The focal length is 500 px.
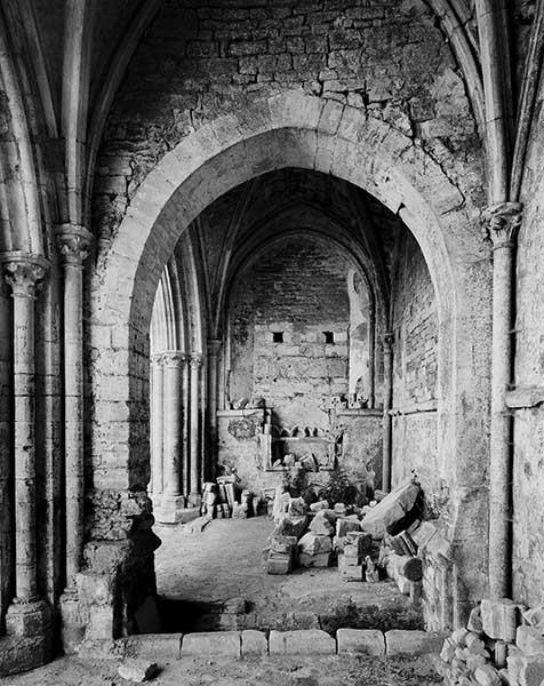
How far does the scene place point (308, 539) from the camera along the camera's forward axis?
6.54 metres

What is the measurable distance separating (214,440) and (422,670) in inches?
297

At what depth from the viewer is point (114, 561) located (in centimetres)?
423

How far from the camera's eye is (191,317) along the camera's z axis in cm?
999

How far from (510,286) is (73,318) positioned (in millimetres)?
3624

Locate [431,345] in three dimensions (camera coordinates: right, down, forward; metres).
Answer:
(2.17, 0.04, 6.85)

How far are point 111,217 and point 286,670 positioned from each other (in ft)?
13.0

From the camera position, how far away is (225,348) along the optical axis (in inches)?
441

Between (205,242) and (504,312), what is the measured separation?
6.80m

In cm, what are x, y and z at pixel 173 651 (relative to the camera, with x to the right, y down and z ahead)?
(-78, 243, 396)

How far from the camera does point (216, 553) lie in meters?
7.09

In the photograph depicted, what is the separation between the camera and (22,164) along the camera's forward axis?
157 inches

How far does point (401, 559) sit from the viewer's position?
17.4 ft

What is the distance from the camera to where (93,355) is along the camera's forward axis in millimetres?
4465

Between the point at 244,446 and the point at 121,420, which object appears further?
the point at 244,446

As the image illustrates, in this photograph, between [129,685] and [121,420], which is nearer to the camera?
[129,685]

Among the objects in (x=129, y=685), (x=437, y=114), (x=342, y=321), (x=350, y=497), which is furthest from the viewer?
(x=342, y=321)

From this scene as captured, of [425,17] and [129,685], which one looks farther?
[425,17]

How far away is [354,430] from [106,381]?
279 inches

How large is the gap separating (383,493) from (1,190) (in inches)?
313

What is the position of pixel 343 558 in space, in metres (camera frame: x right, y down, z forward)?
(0.83, 2.51, 5.86)

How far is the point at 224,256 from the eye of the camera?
1028cm

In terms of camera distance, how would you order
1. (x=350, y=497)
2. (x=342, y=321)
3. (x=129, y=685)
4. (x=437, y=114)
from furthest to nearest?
(x=342, y=321) → (x=350, y=497) → (x=437, y=114) → (x=129, y=685)
